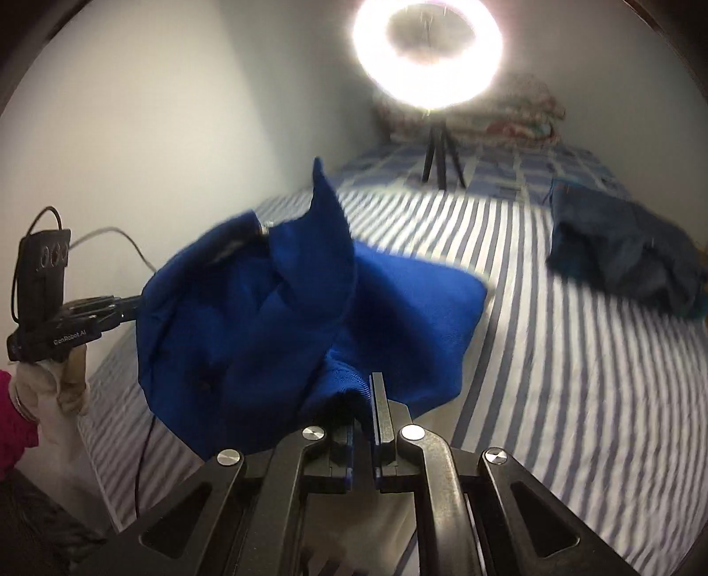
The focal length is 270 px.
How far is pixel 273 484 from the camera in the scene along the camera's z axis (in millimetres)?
55

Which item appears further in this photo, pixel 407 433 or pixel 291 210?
pixel 291 210

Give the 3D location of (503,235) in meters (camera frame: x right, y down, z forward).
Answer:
(0.234, -0.108, 0.365)

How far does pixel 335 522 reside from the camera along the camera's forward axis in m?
0.157

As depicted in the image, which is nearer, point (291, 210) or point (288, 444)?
point (288, 444)

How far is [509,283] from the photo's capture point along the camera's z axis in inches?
11.47

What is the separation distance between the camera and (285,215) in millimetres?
585

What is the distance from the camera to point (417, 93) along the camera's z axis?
1.304 feet

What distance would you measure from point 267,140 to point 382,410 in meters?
0.761

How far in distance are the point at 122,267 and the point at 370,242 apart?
48.9 centimetres

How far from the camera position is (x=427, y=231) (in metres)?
0.412

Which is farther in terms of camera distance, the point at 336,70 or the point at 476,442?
the point at 336,70

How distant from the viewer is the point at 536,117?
0.638 metres

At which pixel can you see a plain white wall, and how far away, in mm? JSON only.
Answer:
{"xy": [146, 132], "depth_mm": 356}

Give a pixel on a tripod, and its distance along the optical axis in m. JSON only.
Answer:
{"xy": [440, 155], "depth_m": 0.477}

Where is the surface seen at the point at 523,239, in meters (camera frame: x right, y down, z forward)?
(0.260, -0.100, 0.348)

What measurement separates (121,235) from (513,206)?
75.7cm

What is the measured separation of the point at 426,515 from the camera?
0.045 m

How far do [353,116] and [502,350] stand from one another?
1.023 m
